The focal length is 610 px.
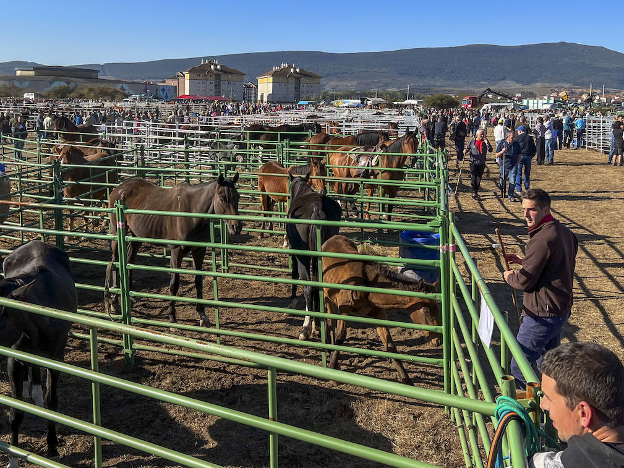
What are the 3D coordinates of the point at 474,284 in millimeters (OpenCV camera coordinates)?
(1126, 347, 4290)

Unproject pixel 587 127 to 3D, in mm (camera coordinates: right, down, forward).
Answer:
(15070, -5832, 34110)

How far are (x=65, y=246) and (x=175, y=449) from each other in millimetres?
4847

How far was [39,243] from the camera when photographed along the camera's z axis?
20.4 ft

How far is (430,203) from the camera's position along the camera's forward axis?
333 inches

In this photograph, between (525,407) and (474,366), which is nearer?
(525,407)

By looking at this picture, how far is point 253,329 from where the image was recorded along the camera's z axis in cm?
762

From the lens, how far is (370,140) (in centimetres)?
1956

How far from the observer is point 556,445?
2.41 metres

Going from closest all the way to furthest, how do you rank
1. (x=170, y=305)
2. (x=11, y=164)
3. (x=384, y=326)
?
(x=384, y=326) → (x=170, y=305) → (x=11, y=164)

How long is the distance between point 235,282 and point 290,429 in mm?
7271

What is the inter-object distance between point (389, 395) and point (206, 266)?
4867 mm

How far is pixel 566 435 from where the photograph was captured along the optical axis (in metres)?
2.24

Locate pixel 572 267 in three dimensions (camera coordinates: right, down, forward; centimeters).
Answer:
(207, 27, 494)

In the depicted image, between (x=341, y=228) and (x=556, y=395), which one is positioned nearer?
(x=556, y=395)

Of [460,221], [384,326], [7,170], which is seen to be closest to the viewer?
[384,326]

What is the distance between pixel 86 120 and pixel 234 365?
27548 millimetres

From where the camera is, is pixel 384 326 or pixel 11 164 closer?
pixel 384 326

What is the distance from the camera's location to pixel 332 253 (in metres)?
5.36

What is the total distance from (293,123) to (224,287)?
22.0 metres

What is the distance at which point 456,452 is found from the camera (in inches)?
194

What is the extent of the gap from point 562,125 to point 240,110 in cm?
2777

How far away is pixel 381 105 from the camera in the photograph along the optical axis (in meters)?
76.5
